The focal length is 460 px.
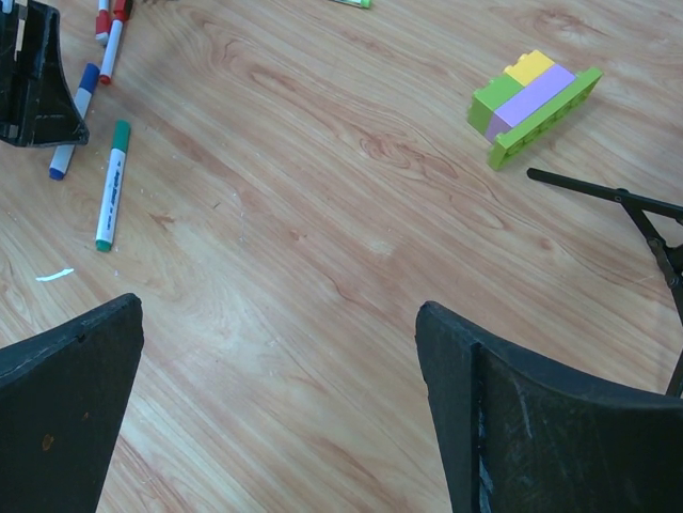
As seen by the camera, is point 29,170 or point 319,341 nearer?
point 319,341

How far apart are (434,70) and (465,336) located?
344 millimetres

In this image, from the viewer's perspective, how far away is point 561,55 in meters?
0.398

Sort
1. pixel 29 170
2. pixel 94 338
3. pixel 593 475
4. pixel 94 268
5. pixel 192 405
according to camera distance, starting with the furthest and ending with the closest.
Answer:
pixel 29 170
pixel 94 268
pixel 192 405
pixel 94 338
pixel 593 475

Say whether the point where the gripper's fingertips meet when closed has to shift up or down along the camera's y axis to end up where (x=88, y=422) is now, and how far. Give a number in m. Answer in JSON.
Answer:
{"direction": "down", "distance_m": 0.023}

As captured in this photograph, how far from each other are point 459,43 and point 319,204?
0.193 meters

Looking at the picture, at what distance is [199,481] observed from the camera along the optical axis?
30.0 centimetres

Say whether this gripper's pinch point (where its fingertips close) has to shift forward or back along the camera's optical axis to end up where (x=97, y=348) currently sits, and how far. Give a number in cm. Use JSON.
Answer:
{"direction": "back", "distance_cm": 3.9}

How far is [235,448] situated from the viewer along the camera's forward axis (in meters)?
0.306

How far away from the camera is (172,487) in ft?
0.982

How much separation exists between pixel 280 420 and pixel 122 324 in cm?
20.9

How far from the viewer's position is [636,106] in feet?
1.239

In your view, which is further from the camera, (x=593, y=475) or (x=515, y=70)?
(x=515, y=70)

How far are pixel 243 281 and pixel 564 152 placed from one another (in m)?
0.265

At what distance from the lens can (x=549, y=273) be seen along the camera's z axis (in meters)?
0.337

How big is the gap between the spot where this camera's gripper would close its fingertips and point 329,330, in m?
0.186

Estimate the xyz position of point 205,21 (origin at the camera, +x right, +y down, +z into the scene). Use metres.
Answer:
(-0.134, -0.231, 0.436)

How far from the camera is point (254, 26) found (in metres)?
0.430

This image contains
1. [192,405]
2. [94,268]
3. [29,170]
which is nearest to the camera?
[192,405]

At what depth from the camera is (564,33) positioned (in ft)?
1.329

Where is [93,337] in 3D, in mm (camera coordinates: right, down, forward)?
(-61, 20, 107)

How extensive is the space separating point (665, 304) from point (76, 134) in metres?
0.465

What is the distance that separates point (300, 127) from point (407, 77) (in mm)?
102

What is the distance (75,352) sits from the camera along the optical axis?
0.098m

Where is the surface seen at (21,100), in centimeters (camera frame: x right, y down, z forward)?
(-22.9, -11.1, 30.3)

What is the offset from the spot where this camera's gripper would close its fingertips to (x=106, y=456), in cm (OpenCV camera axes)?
(-4.1, 3.6, -3.3)

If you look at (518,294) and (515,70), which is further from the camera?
(515,70)
